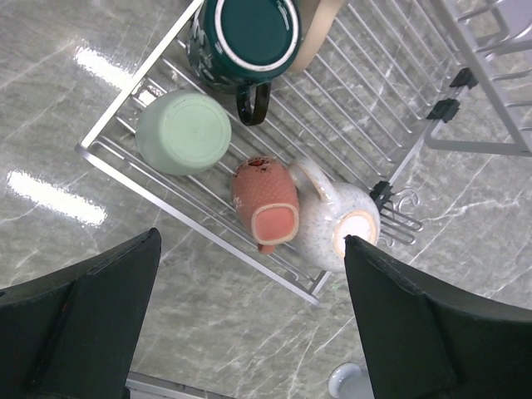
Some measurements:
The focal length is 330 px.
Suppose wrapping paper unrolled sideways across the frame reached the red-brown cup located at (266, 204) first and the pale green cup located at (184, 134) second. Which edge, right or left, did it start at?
right
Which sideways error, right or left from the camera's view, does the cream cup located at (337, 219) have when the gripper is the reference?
right
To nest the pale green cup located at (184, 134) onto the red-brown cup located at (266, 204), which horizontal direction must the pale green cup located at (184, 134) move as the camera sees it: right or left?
right
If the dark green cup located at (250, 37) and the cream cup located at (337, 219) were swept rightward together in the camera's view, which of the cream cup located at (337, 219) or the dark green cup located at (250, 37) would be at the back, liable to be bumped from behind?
the dark green cup
